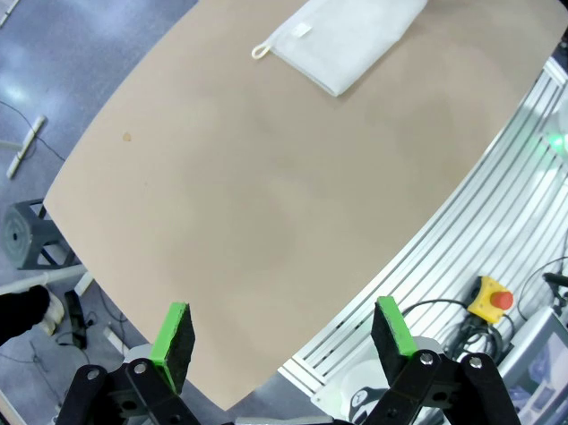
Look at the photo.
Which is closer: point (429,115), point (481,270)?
point (429,115)
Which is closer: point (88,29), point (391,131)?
point (391,131)
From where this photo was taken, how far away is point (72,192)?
58.0 cm
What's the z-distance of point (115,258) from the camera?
56.5 cm
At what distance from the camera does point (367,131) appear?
51.0 cm
